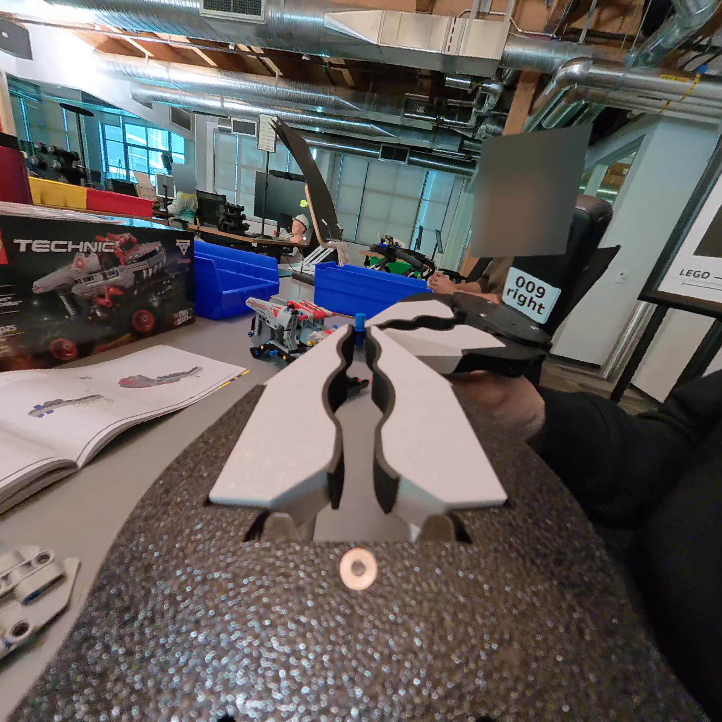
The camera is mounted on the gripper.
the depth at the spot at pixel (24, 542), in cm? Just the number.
15.7
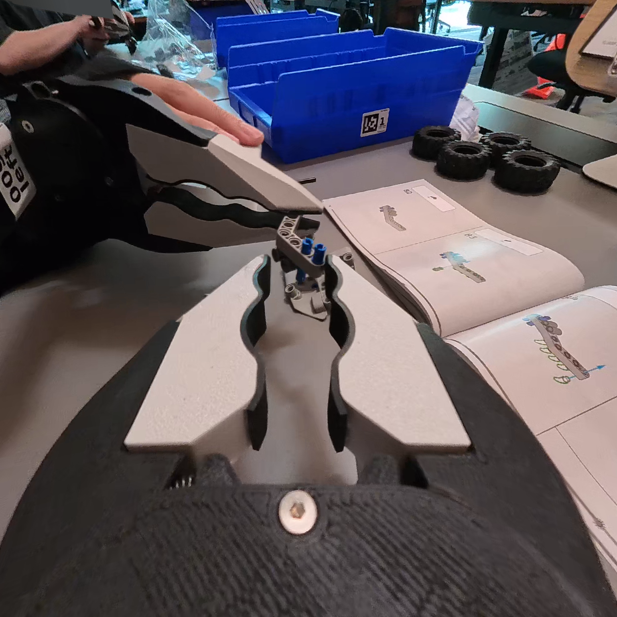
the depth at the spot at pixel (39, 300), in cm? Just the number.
25.0
